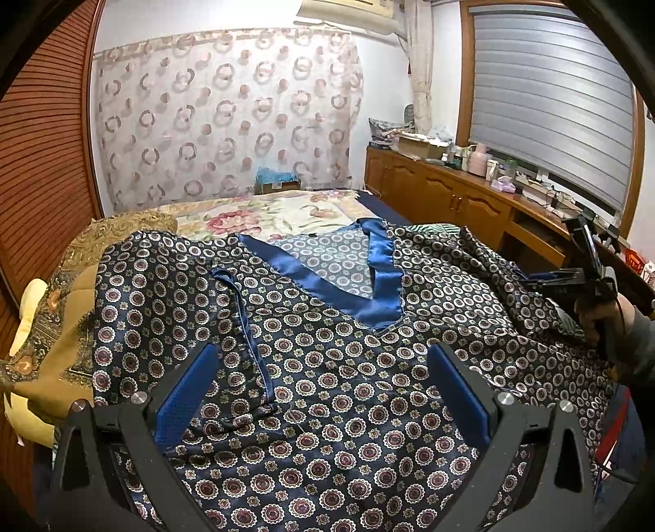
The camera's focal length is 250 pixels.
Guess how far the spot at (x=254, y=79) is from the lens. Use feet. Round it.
About 5 ft from the camera.

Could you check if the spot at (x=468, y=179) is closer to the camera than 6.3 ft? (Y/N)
Y

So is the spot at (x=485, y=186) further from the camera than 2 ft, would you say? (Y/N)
Y

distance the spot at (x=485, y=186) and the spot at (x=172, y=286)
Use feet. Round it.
Around 5 ft, point to point.

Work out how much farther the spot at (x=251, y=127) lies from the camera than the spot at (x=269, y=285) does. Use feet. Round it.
The gap is 5 ft.

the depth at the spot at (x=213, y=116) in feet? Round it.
Roughly 5 ft from the viewpoint.

